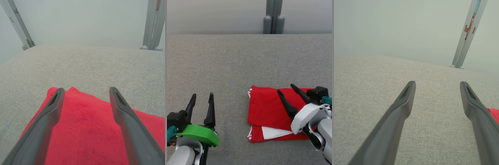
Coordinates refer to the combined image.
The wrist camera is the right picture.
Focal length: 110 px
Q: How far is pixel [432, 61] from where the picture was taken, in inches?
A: About 29.5 inches from the camera.
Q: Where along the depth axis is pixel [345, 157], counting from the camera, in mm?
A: It's 175 millimeters away.
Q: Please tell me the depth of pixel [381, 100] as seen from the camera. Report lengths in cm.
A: Around 25.9 centimeters.
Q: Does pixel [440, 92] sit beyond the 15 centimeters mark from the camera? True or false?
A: true
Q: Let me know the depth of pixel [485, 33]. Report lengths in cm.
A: It's about 59.6 centimeters away.
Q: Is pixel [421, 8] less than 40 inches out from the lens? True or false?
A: true
